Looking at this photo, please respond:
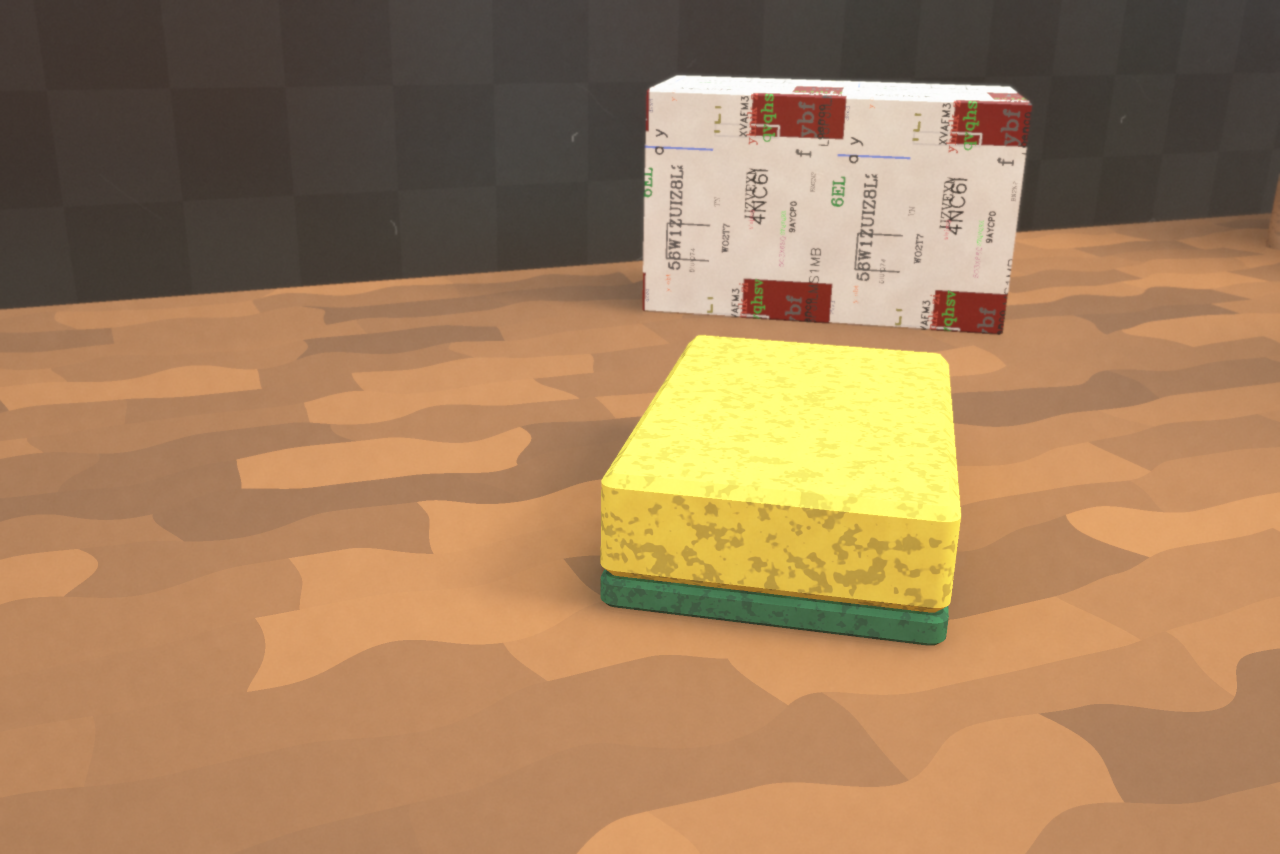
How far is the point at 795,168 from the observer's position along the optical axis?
39.7 centimetres

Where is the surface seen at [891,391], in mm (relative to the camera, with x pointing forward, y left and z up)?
(262, -54, 8)

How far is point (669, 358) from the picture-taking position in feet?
1.220

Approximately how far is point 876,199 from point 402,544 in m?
0.218

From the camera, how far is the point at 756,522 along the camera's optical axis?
211 millimetres

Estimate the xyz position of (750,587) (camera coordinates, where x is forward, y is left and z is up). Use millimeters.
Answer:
(216, -20, -29)

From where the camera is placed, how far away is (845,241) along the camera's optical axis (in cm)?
40.2

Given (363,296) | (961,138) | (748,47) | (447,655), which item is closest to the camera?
(447,655)

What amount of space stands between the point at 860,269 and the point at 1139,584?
7.44 inches

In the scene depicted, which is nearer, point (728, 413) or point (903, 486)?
point (903, 486)

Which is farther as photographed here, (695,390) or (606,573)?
(695,390)

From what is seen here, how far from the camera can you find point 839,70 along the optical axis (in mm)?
636

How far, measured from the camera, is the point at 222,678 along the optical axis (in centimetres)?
19.9

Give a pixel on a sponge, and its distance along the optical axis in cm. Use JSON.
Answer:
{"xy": [790, 492], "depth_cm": 21.0}

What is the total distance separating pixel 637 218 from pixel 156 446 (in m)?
0.360

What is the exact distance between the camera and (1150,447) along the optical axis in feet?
1.009

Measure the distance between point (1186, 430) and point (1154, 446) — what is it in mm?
18

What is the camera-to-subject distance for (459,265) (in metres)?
0.587
